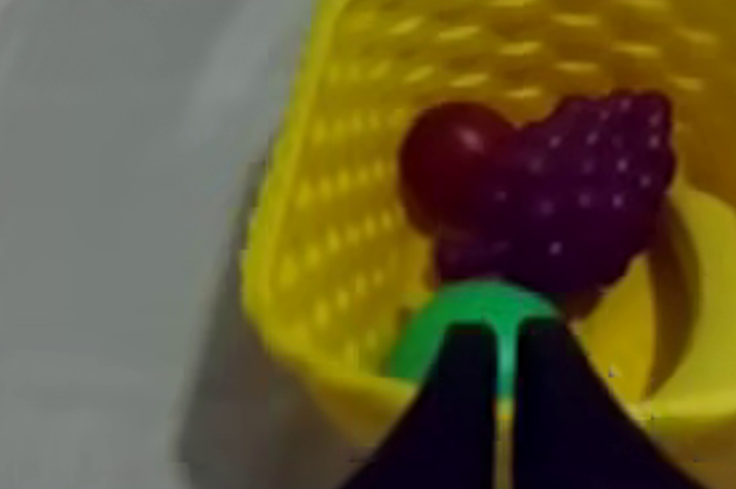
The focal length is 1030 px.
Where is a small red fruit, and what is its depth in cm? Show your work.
Position in the image: (458, 134)
Endpoints: (426, 217), (472, 104)
Apparent size = sqrt((472 - 426)**2 + (217 - 104)**2) = 122 px
True size ~ 4.9 cm
Distance = focal length * true size / apparent size = 1030 * 4.9 / 122 = 41.4 cm
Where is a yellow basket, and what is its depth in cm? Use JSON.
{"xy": [522, 9], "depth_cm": 43.0}
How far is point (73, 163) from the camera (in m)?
0.494
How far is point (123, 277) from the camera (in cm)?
43.1
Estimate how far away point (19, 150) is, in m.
0.507
